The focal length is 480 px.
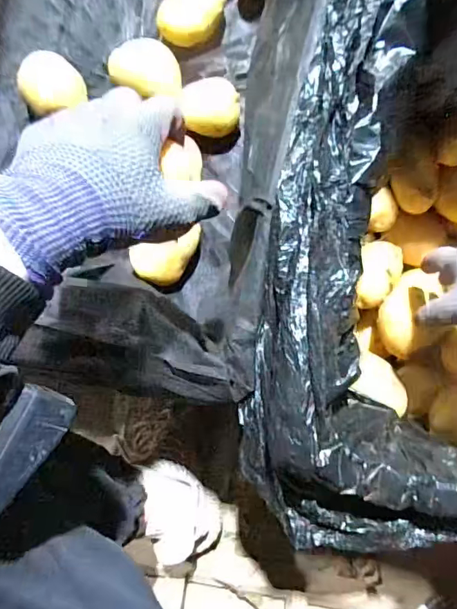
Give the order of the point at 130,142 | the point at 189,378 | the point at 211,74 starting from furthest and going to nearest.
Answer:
the point at 211,74
the point at 189,378
the point at 130,142

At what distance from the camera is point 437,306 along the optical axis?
0.382 metres

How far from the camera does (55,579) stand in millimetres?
278

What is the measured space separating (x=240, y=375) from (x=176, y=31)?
41.5 centimetres

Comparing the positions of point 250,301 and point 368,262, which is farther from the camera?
point 368,262

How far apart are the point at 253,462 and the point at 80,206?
222 mm

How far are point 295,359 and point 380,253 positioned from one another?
9.18 inches

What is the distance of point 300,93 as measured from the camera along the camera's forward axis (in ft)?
1.116

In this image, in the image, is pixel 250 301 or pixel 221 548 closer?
pixel 250 301

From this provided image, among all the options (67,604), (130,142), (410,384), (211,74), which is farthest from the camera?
(211,74)

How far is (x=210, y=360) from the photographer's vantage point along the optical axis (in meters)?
0.337

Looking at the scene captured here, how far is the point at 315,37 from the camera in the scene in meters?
0.350

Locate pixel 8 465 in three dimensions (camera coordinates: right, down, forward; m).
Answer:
(-0.101, 0.074, 0.224)

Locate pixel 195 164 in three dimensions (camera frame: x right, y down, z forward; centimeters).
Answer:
(-3.7, -15.6, 54.5)

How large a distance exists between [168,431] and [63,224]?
1.167ft

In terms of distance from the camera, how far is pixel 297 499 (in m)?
0.354

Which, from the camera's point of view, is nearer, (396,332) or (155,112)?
(155,112)

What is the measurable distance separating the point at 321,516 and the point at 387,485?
0.060m

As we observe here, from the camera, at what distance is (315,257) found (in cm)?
30.7

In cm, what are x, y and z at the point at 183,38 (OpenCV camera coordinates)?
(-5.0, -29.9, 55.2)

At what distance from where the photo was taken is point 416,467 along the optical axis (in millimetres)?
324

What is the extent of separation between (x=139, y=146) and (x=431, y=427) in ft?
1.265

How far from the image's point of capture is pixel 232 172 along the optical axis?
56.6 centimetres
